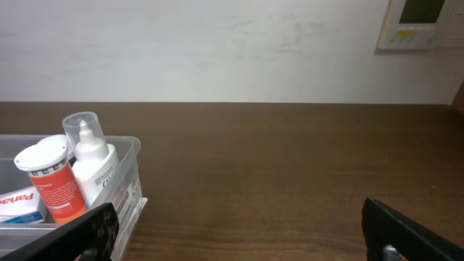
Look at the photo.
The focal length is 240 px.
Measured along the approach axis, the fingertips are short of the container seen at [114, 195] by 9.8cm.
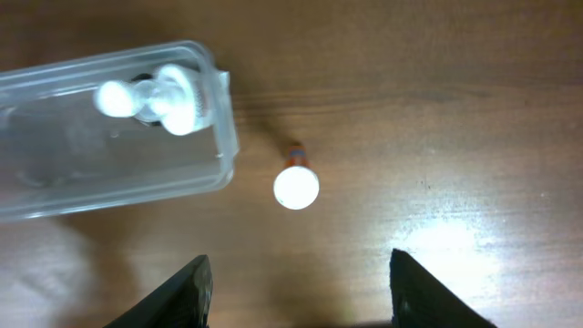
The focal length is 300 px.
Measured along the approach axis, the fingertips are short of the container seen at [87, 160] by 26.9cm.
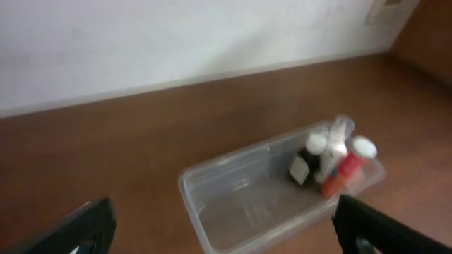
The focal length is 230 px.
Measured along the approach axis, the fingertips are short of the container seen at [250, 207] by 23.7cm.
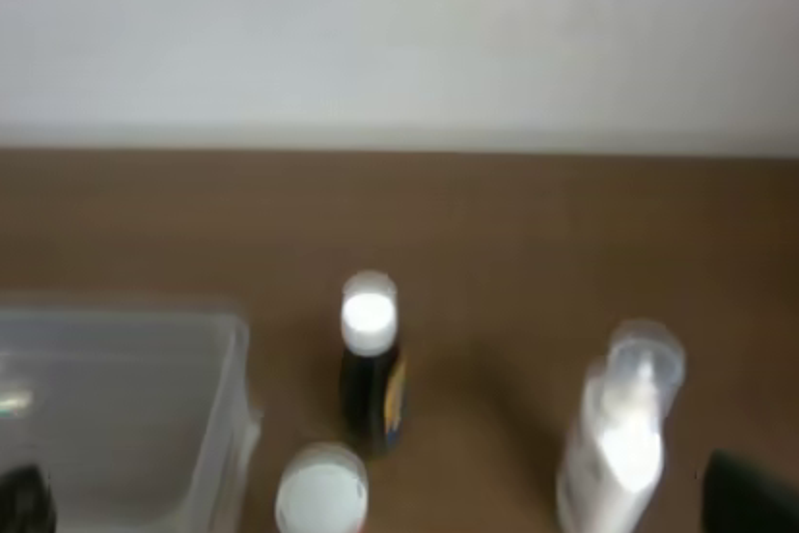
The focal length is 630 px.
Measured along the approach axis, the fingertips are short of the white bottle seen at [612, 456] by 14.9cm.
